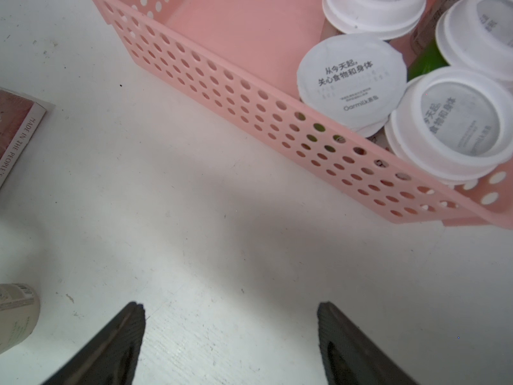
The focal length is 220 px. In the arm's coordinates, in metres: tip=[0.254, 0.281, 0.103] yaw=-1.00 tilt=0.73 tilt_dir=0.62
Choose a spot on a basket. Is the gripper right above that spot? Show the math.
Basket: pixel (180, 36)
Where the gripper would land: (230, 285)
Gap right in the image ≈ -0.035 m
Gap up in the image ≈ 0.163 m
Image right, in the arm's axes = (cos(yaw), sin(yaw)) = (cos(-1.00), sin(-1.00)) = (0.540, -0.841)
Image up, in the arm's axes = (-sin(yaw), cos(yaw)) = (0.841, 0.540)
Move = gap right × image right + gap up × image up = -0.035 × (0.540, -0.841) + 0.163 × (0.841, 0.540) = (0.118, 0.117) m
New position = tip + move = (0.254, 0.281) + (0.118, 0.117) = (0.372, 0.398) m
Length of the move = √(0.118² + 0.117²) = 0.166 m
Lined up (within 0.02 m)? 0.166 ≥ 0.02, so no
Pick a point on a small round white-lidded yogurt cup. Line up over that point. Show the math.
Small round white-lidded yogurt cup: pixel (453, 129)
Where the gripper would land: (230, 285)
Gap right in the image ≈ 0.143 m
Gap up in the image ≈ 0.097 m
Image right, in the arm's axes = (cos(yaw), sin(yaw)) = (cos(-1.00), sin(-1.00)) = (0.540, -0.841)
Image up, in the arm's axes = (-sin(yaw), cos(yaw)) = (0.841, 0.540)
Move = gap right × image right + gap up × image up = 0.143 × (0.540, -0.841) + 0.097 × (0.841, 0.540) = (0.159, -0.068) m
New position = tip + move = (0.254, 0.281) + (0.159, -0.068) = (0.413, 0.213) m
Length of the move = √(0.159² + (-0.068)²) = 0.173 m
Lined up already (within 0.02 m)? 0.173 ≥ 0.02, so no
